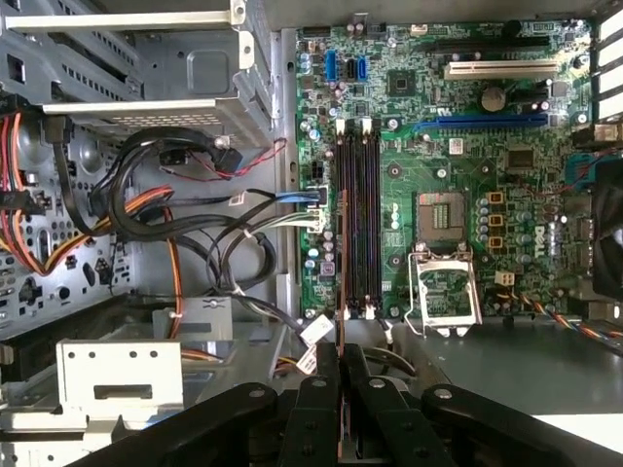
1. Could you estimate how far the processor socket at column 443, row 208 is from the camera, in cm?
32.1 centimetres
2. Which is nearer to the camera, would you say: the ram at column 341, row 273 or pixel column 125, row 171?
Pixel column 125, row 171
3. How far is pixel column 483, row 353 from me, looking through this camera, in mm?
269 millimetres
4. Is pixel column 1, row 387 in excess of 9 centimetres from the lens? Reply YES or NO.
YES
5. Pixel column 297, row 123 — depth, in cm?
32.0 centimetres
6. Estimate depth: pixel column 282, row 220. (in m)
0.275 metres
